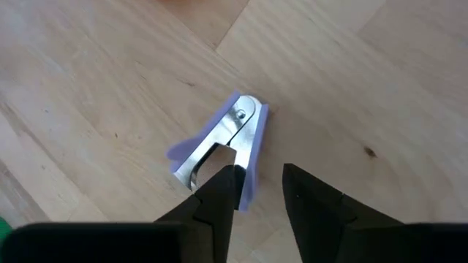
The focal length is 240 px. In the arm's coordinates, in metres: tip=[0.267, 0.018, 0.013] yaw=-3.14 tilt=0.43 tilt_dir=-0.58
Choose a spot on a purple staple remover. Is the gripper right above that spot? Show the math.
Purple staple remover: at (219, 142)
Going straight down, the gripper lands at: (257, 172)
Gap right in the image ≈ -0.019 m
Gap up in the image ≈ 0.013 m
Image right, in the arm's axes = (cos(yaw), sin(yaw)) = (cos(-3.14), sin(-3.14)) = (-1.000, -0.002)
Image up, in the arm's axes = (-sin(yaw), cos(yaw)) = (0.002, -1.000)
Move = gap right · image right + gap up · image up = -0.019 · (-1.000, -0.002) + 0.013 · (0.002, -1.000) = (0.019, -0.013) m
Target = tip + move = (0.267, 0.018) + (0.019, -0.013) = (0.286, 0.005) m
Length of the move = √(0.019² + (-0.013)²) = 0.023 m
Lined up (within 0.02 m)? 0.023 ≥ 0.02, so no
